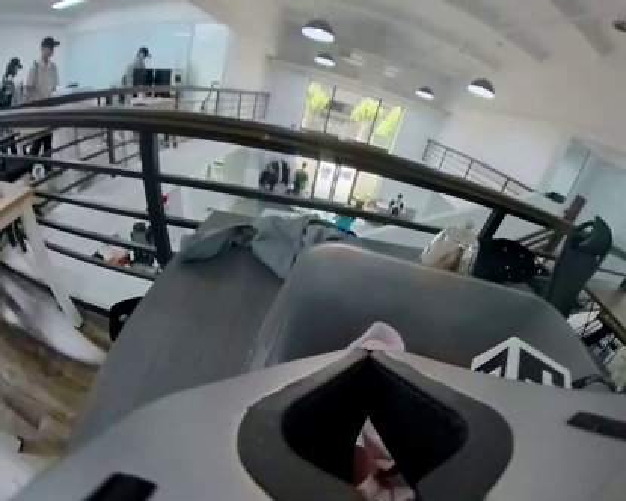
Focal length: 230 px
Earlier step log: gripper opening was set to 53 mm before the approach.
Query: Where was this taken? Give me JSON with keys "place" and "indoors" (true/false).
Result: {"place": "upper level of an open, office-like space", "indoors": true}
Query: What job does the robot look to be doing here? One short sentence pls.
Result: It seems to be handling or sorting cloth items, though the exact task isn't clear from this one frame.
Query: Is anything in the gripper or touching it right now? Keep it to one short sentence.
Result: Something pink and cloth-like shows through the opening in the gripper, but it's not clear whether it's actually gripped.
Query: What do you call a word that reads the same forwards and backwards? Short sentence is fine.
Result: A word that reads the same in both directions is called a palindrome.
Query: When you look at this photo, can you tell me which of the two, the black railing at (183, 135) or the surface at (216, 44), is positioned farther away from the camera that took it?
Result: the surface at (216, 44)
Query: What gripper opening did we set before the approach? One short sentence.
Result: The gripper opening was set to 53 mm.
